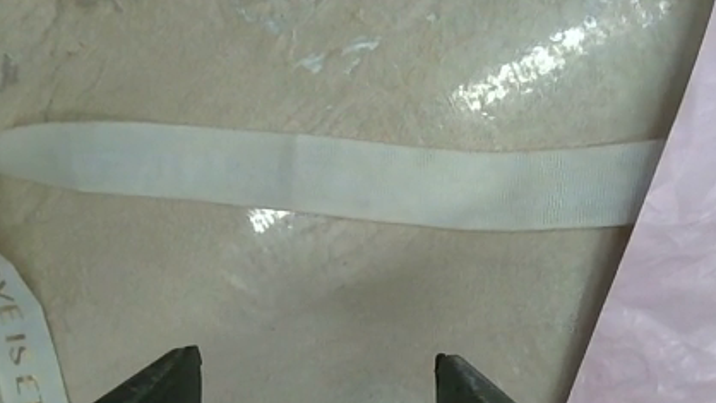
distance from fingertips to the flat beige ribbon?
Answer: 8.7 cm
